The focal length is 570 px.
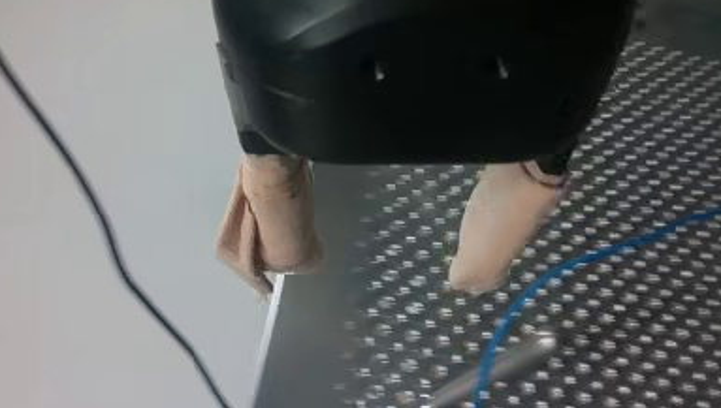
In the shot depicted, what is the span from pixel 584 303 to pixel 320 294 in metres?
0.194

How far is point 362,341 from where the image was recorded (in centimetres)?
37.6

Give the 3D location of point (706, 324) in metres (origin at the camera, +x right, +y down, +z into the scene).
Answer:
(0.261, 0.091, 0.431)

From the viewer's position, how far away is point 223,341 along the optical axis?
37.1cm

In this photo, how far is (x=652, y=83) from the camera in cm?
55.0

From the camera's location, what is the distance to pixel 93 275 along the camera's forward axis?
15.32 inches

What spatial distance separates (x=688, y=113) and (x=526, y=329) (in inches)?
11.46

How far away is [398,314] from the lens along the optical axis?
0.389m

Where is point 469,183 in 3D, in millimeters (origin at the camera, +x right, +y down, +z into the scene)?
(87, -16, 454)

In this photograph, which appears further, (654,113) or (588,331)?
(654,113)

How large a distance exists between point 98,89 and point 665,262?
1.546ft

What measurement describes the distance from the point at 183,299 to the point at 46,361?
89mm

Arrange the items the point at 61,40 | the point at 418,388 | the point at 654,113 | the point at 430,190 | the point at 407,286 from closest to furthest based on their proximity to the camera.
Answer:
the point at 418,388
the point at 407,286
the point at 430,190
the point at 61,40
the point at 654,113

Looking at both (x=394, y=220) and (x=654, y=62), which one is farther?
(x=654, y=62)

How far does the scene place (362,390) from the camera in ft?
1.183

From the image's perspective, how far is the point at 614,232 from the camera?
1.492ft

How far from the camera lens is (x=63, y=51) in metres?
0.476
